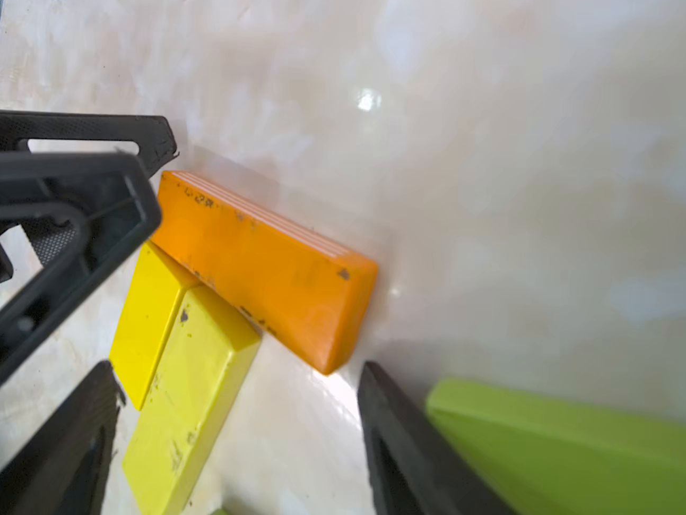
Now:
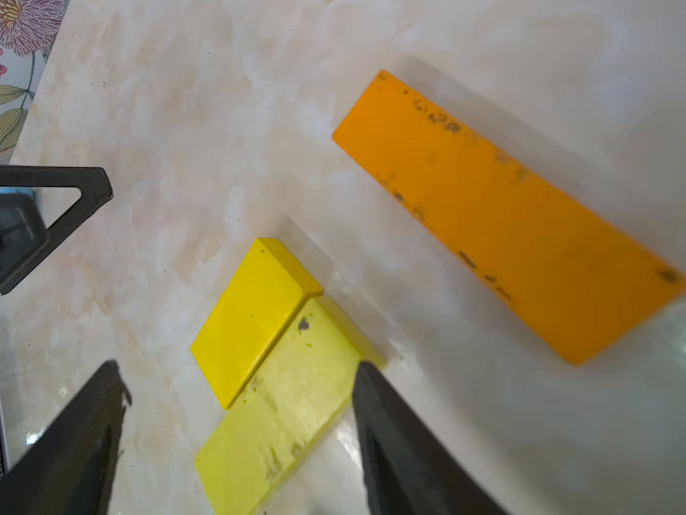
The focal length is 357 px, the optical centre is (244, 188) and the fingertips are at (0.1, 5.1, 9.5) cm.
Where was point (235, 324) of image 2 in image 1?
[137, 327]
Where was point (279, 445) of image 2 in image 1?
[178, 436]
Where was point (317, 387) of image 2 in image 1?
[199, 374]
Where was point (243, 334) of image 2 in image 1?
[144, 335]
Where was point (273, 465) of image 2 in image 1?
[176, 457]
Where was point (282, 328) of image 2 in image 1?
[170, 323]
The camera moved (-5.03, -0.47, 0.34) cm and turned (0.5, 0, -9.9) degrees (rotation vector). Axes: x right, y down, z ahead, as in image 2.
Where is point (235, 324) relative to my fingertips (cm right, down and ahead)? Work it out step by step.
Match in image 1: (137, 327)
Lens distortion: small
Corrected for the turn = (137, 327) rotated by (-0.5, 0, 9.9) degrees = (114, 310)
Parallax in x = 114 - 235 = -121 px
Pixels from centre = 114 - 244 = -130 px
Depth = (focal length * move right - pixels from centre * move ahead) / parallax = (357 * (-5.03) - (-130) * 0.34) / (-121) = (-1795.71 - (-44.2)) / (-121) = -1751.51 / (-121) = 14.5 cm
Right of the camera: about -0.4 cm
Down from the camera: about 5.2 cm
From the fingertips = (right, down, depth) - fingertips = (-0.4, 5.2, 14.5) - (0.1, 5.1, 9.5) = (-0.5, 0.1, 5.0) cm
Between the fingers? no
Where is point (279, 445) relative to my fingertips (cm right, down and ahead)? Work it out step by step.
Match in image 1: (178, 436)
Lens distortion: small
Corrected for the turn = (178, 436) rotated by (-0.5, 0, 9.9) degrees = (135, 425)
Parallax in x = 135 - 279 = -144 px
Pixels from centre = 135 - 244 = -109 px
Depth = (focal length * move right - pixels from centre * move ahead) / parallax = (357 * (-5.03) - (-109) * 0.34) / (-144) = (-1795.71 - (-37.06)) / (-144) = -1758.65 / (-144) = 12.2 cm
Right of the camera: about 1.2 cm
Down from the camera: about 8.2 cm
From the fingertips = (right, down, depth) - fingertips = (1.2, 8.2, 12.2) - (0.1, 5.1, 9.5) = (1.1, 3.1, 2.7) cm
Between the fingers? no
